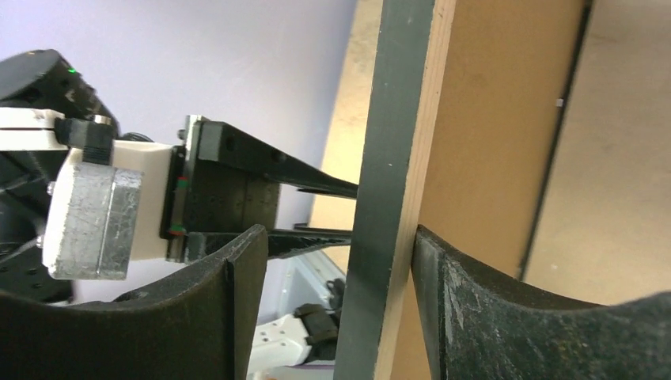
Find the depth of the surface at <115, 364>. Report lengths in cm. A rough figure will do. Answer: Approximately 5 cm.
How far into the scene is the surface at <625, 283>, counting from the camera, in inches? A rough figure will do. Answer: The depth is 13 in.
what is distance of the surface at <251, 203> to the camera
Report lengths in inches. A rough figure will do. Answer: Estimated at 9 in.
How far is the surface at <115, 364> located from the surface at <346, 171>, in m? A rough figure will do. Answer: It's about 0.63 m.
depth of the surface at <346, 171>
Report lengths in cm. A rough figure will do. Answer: It's roughly 68 cm from the lens.
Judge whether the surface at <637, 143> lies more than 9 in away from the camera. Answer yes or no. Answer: yes
